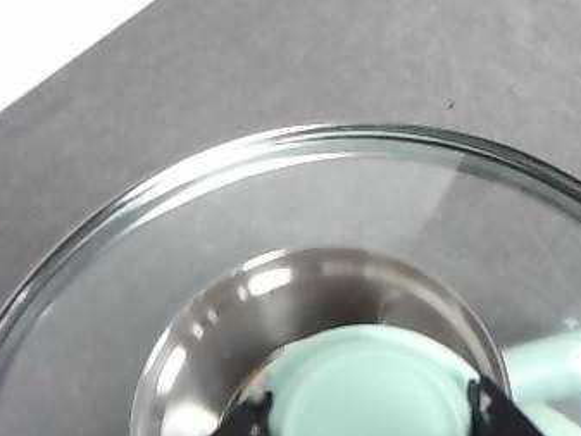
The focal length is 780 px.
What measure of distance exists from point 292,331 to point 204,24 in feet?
1.748

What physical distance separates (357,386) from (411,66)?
553 mm

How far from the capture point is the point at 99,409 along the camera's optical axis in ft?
1.423

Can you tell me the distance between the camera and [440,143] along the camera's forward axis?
0.585 ft

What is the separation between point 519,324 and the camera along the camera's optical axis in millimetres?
420

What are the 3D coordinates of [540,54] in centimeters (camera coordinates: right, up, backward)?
(20.4, 13.4, -62.5)

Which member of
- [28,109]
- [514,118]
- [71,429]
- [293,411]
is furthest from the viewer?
[28,109]

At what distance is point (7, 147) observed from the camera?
2.039 ft

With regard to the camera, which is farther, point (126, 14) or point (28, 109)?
point (126, 14)

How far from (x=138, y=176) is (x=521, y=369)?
1.100 feet

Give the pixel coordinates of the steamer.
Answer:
[326,324]

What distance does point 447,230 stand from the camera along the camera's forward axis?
457mm

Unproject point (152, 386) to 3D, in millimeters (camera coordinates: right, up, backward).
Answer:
(-32, -39, -185)

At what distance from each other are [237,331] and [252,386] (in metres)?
0.073

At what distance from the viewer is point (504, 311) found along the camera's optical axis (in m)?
0.426

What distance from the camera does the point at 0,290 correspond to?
54.4 cm

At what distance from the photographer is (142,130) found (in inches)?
24.34

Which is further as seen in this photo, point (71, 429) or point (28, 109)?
point (28, 109)
